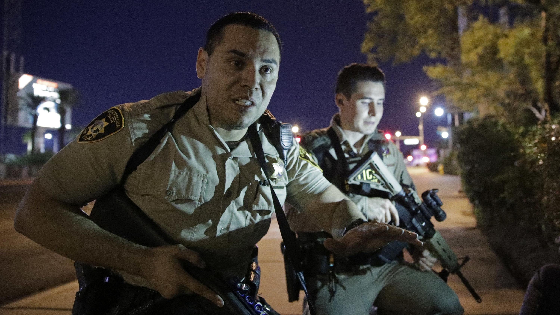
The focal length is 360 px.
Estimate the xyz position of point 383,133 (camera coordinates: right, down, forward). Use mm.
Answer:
(810, -189, 2850)

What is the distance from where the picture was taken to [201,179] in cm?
153

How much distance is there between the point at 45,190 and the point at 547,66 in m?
7.20

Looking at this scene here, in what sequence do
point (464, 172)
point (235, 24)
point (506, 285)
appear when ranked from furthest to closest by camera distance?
1. point (464, 172)
2. point (506, 285)
3. point (235, 24)

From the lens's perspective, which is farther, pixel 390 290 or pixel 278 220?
pixel 390 290

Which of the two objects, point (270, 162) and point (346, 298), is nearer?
point (270, 162)

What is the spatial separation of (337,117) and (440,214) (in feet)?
3.33

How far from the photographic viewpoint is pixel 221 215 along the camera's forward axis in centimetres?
155

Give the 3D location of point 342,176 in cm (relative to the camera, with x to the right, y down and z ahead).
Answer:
(41, 13, 241)

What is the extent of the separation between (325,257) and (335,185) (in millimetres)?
461

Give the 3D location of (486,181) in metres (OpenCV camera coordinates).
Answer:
(3.26, 0.38, 5.74)

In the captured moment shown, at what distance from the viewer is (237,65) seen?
1.61 m

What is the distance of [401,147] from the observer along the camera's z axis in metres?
59.2

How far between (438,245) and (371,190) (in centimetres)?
53

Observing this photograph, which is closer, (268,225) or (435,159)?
(268,225)

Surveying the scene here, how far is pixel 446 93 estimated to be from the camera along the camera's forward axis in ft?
32.3

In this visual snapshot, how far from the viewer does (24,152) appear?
3888 centimetres

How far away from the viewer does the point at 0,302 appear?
11.1 feet

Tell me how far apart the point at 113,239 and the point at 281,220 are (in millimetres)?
718

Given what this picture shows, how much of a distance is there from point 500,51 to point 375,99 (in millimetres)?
6405

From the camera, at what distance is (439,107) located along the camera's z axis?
17750 mm

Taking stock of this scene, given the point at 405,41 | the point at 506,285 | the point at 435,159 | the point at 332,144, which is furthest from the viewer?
the point at 435,159

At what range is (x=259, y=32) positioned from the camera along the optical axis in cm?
163
